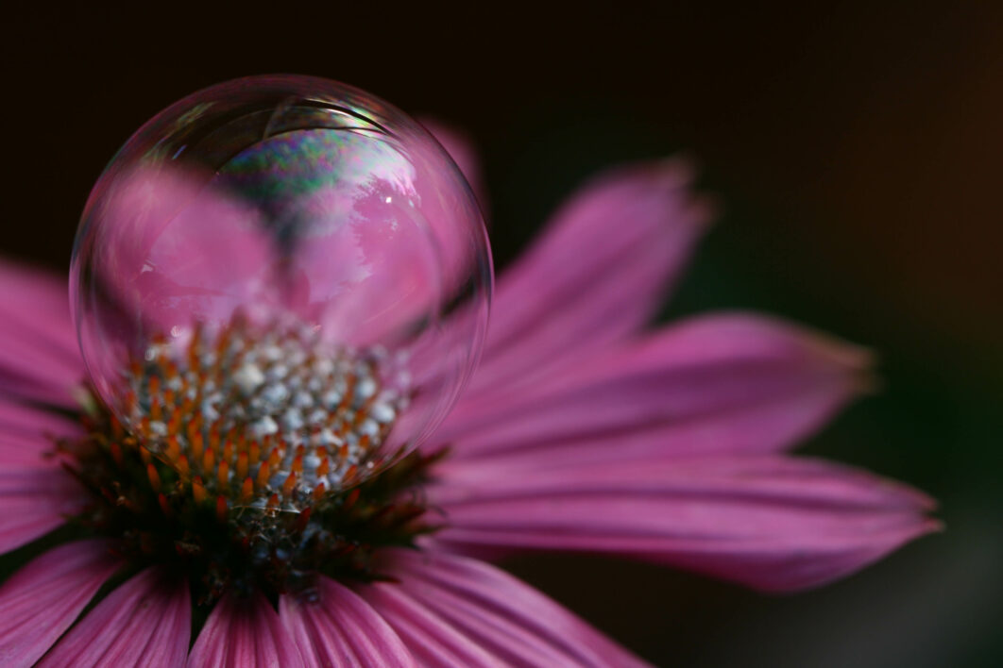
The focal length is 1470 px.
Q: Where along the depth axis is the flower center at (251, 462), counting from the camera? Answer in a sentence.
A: The camera is 10.1 cm from the flower center at (251, 462).
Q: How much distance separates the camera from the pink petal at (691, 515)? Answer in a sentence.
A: The camera is 10.7 cm from the pink petal at (691, 515).
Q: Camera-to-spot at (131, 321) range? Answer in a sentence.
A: The depth is 10.1 cm.
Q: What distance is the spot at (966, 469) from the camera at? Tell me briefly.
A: Looks like 14.4 cm.
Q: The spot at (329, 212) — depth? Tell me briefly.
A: About 10.0 cm from the camera.
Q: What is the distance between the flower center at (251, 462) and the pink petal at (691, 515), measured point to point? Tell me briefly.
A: Roughly 3.2 cm.
